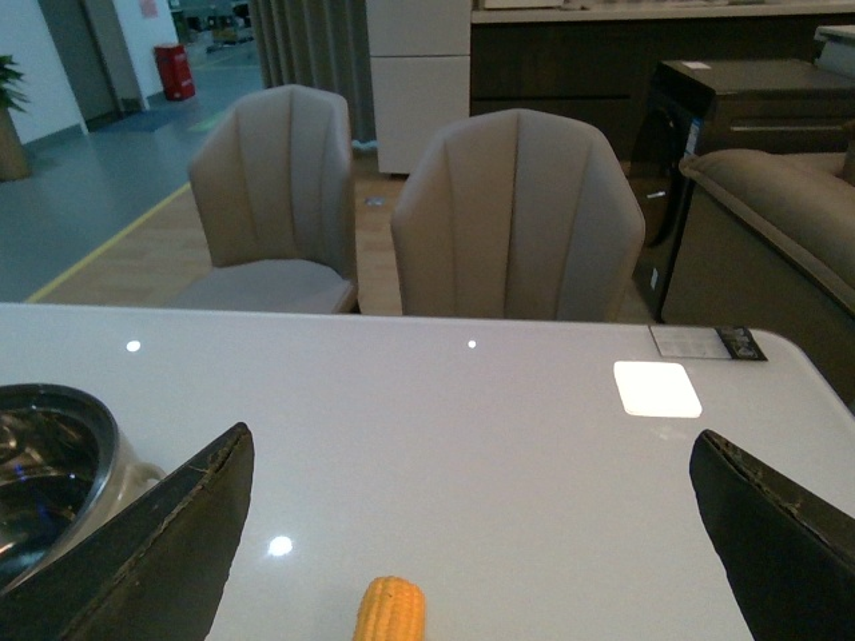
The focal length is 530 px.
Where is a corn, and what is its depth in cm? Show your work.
Location: (393, 601)
Endpoints: (360, 608), (424, 608)
Size in pixels = 424 - 360 = 64 px
Physical size: about 4.5 cm
Depth = focal length * physical size / size in pixels = 530 * 4.5 / 64 = 37.3 cm
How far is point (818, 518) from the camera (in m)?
0.075
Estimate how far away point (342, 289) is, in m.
1.433
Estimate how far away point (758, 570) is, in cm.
8.3
